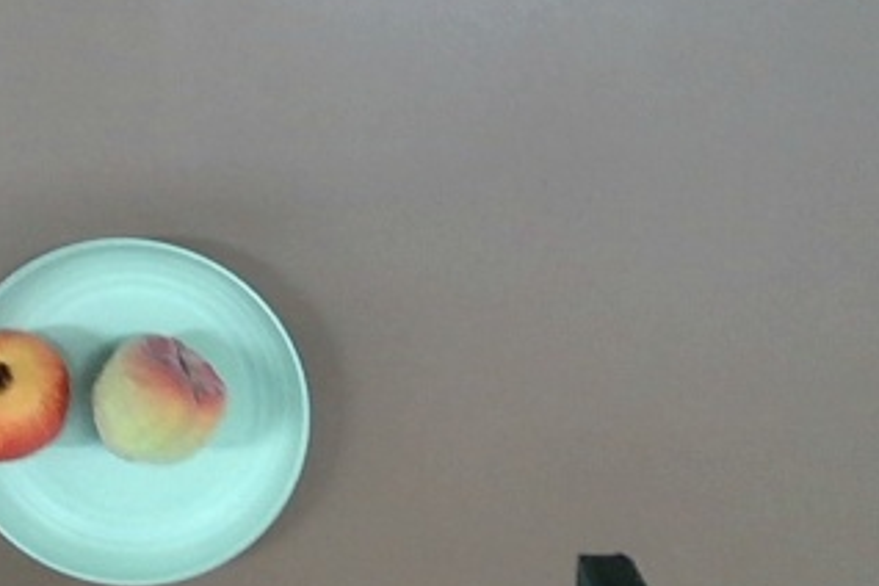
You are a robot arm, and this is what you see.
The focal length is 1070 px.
- How far should the jaws open to grab the peach seen at (x=156, y=391)?
[A] 0.242 m [B] 0.134 m [C] 0.075 m [D] 0.041 m
- C
- How much distance lies between the peach seen at (x=156, y=391) and the pale green plate seen at (x=100, y=515), point to point?
[A] 0.243 m [B] 0.467 m [C] 0.127 m
- C
